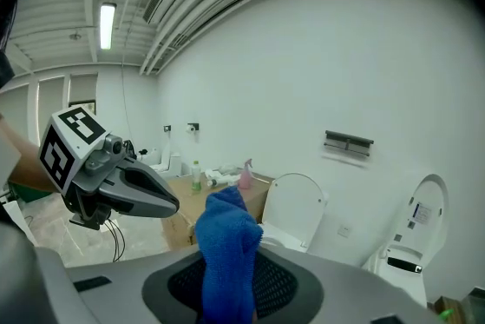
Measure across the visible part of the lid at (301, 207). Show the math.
Physical span ≈ 36.4 cm
Edges: (269, 192), (321, 217)
Span in the image = sqrt((321 - 269)^2 + (217 - 192)^2) = 58 px
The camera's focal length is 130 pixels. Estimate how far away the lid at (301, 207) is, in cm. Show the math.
Distance = focal length * physical span / span in the image = 130 * 36.4 / 58 = 81.6 cm
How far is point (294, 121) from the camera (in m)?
0.906
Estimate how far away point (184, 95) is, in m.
1.900
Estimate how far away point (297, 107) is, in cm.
86.5
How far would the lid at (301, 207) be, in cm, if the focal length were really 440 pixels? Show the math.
Distance = focal length * physical span / span in the image = 440 * 36.4 / 58 = 276.1 cm
